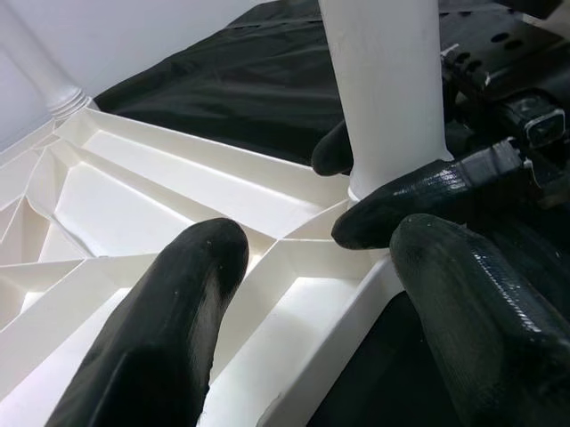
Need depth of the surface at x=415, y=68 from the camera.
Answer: 11.9 cm.
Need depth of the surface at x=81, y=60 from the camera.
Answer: 45.4 cm.
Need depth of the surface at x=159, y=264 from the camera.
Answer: 7.0 cm.
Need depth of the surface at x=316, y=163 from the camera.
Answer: 19.6 cm.
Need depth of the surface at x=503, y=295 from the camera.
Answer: 6.1 cm.
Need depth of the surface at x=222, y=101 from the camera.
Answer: 38.1 cm.
